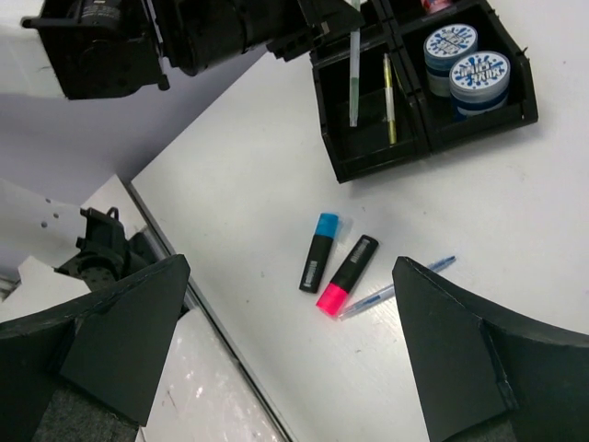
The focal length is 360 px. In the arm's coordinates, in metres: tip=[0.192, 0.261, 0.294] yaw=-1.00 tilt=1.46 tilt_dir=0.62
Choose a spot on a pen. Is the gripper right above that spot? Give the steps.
Pen: pixel (361, 306)
Where the gripper would land: (409, 374)
Offset right in the image ≈ -0.041 m
Offset up in the image ≈ 0.076 m
Image right, in the arm's axes = (cos(yaw), sin(yaw)) = (cos(-1.00), sin(-1.00)) = (0.540, -0.841)
Image up, in the arm's axes = (-sin(yaw), cos(yaw)) = (0.841, 0.540)
Move = offset right × image right + offset up × image up = -0.041 × (0.540, -0.841) + 0.076 × (0.841, 0.540) = (0.042, 0.076) m
Goal = tip + move = (0.192, 0.261) + (0.042, 0.076) = (0.234, 0.337) m
Length of the move = √(0.042² + 0.076²) = 0.087 m
Lined up (within 0.02 m)? 0.087 ≥ 0.02, so no
